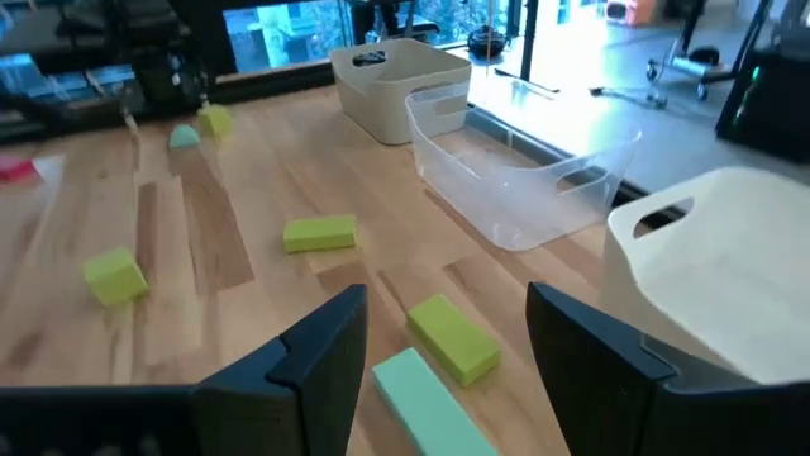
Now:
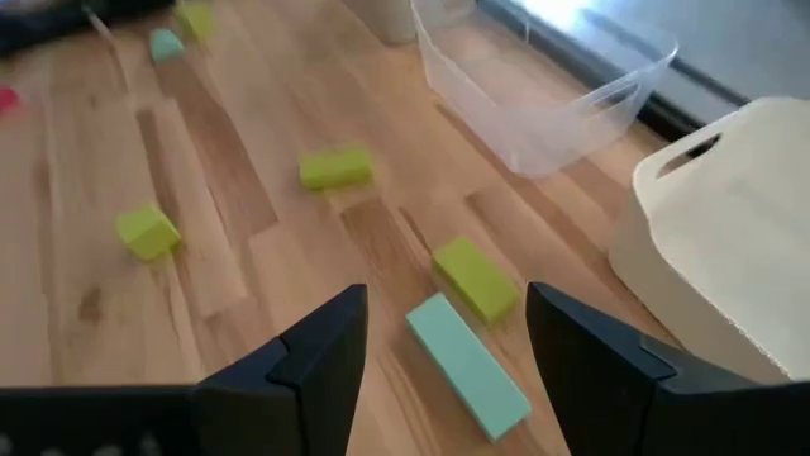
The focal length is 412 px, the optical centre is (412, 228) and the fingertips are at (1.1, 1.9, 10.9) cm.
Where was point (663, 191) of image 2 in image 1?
[645, 254]
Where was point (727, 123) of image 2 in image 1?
[694, 186]
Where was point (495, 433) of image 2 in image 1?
out of view
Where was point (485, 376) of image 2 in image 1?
[456, 433]
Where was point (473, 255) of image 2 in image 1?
[451, 311]
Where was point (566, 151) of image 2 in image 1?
[546, 226]
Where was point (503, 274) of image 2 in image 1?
[481, 328]
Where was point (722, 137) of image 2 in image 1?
[694, 203]
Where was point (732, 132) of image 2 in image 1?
[702, 197]
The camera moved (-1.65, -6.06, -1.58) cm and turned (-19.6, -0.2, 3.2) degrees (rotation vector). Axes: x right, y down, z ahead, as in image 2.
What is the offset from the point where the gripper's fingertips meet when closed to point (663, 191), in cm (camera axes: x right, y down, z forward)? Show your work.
Same point in image 1: (645, 254)
Lens distortion: small
With the camera's turn undone = (645, 254) rotated by (19.6, 0.2, -3.2) degrees = (654, 96)
Parallax in y = 96 - 191 = -95 px
Pixels from centre = 96 - 228 = -132 px
Depth = (focal length * move down - pixels from centre * move ahead) / parallax = (412 * (-6.06) - (-132) * (-1.58)) / (-95) = (-2496.72 - 208.56) / (-95) = -2705.28 / (-95) = 28.5 cm
Right of the camera = (x - centre x) * depth / focal length = (663 - 412) * 28.5 / 412 = 17.4 cm
Down from the camera = (y - centre y) * depth / focal length = (191 - 228) * 28.5 / 412 = -2.6 cm
From the fingertips = (right, down, depth) - fingertips = (17.4, -2.6, 28.5) - (1.1, 1.9, 10.9) = (16.3, -4.5, 17.6) cm
Would closing now pinch that exact spot? no
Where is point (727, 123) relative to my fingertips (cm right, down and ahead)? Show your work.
Same point in image 1: (694, 186)
Lens distortion: small
With the camera's turn undone = (694, 186) rotated by (19.6, 0.2, -3.2) degrees = (720, 13)
Parallax in y = 13 - 123 = -110 px
Pixels from centre = 13 - 228 = -215 px
Depth = (focal length * move down - pixels from centre * move ahead) / parallax = (412 * (-6.06) - (-215) * (-1.58)) / (-110) = (-2496.72 - 339.7) / (-110) = -2836.42 / (-110) = 25.8 cm
Right of the camera ~ 20.0 cm
Down from the camera ~ -6.7 cm
From the fingertips = (right, down, depth) - fingertips = (20.0, -6.7, 25.8) - (1.1, 1.9, 10.9) = (18.9, -8.6, 14.9) cm
Would closing now pinch that exact spot? no
